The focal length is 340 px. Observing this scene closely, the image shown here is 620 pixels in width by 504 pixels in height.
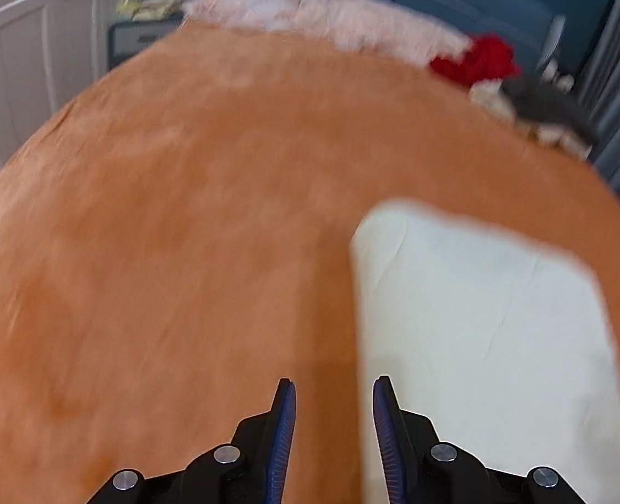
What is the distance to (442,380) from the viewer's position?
0.200m

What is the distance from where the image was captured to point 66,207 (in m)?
0.353

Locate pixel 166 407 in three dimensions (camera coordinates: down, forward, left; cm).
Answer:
(11.8, 23.4, 11.8)

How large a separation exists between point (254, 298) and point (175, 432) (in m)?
0.145

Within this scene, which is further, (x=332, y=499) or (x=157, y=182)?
(x=157, y=182)

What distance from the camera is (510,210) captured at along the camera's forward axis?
1.777 feet

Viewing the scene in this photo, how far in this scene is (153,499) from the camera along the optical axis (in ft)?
0.200

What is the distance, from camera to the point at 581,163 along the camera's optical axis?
3.200ft

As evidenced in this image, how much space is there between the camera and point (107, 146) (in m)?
0.451

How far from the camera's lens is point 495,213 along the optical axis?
0.518 meters

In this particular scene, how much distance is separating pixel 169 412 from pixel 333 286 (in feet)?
0.659

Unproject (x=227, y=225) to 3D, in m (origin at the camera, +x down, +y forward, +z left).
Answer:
(-0.032, 0.382, 0.093)

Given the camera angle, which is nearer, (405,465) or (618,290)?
(405,465)

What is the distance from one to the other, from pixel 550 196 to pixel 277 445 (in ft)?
2.685

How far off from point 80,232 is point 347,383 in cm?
33.6

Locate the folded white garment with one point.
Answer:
(487,354)

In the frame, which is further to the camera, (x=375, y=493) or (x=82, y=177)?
(x=82, y=177)

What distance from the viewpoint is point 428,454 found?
74mm
